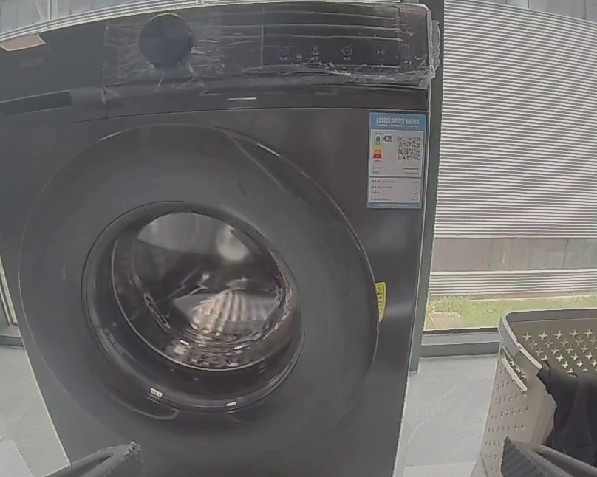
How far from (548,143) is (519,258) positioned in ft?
1.234

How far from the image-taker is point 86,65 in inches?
15.51

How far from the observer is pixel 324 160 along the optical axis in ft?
1.385

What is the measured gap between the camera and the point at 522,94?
0.994 metres

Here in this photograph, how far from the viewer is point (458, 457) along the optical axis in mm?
745

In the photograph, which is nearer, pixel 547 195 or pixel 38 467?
pixel 38 467

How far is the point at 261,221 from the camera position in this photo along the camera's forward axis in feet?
1.371

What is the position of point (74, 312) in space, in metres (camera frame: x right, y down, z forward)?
(-0.299, 0.096, 0.464)

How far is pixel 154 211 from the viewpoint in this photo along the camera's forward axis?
445 mm

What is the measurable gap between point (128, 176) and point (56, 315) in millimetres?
222

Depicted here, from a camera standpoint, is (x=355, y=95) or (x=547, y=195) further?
(x=547, y=195)

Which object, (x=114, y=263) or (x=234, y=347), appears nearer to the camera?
(x=114, y=263)

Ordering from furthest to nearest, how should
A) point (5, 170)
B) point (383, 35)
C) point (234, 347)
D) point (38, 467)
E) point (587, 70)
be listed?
point (587, 70)
point (38, 467)
point (234, 347)
point (5, 170)
point (383, 35)

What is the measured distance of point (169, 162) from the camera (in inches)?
15.74

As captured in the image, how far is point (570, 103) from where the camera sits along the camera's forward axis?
0.991 metres

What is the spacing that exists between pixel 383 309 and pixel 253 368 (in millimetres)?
214

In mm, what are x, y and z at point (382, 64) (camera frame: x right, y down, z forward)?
(88, -187, 387)

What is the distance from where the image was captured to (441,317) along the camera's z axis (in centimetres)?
119.1

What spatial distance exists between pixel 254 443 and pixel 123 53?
528 mm

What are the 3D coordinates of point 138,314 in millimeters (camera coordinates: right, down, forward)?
(-254, 119, 576)

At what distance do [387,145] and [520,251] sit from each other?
95.1cm

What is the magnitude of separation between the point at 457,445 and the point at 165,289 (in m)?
0.735

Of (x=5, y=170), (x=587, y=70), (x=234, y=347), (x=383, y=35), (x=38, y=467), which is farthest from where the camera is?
(x=587, y=70)
